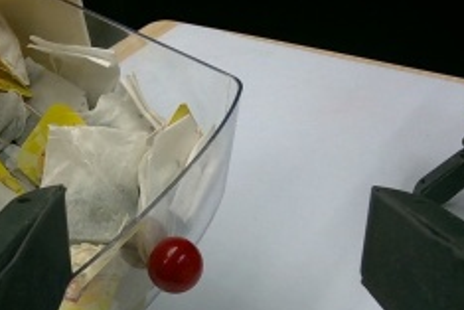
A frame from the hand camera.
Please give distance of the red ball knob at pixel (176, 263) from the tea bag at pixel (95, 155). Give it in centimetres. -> 5.2 centimetres
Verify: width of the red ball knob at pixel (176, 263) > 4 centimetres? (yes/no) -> No
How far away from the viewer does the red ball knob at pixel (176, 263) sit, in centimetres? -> 12.8 centimetres
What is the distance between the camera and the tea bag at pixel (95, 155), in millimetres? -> 154 millimetres
